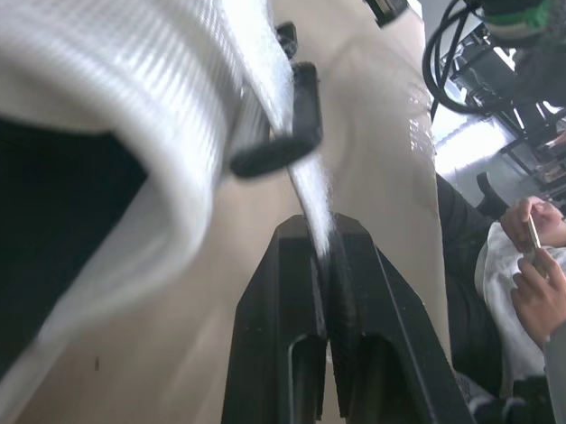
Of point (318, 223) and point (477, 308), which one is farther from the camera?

point (477, 308)

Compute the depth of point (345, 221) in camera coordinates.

3.2 inches

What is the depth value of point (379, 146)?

9.2 inches

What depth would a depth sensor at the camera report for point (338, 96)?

9.4 inches

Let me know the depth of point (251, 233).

5.1 inches

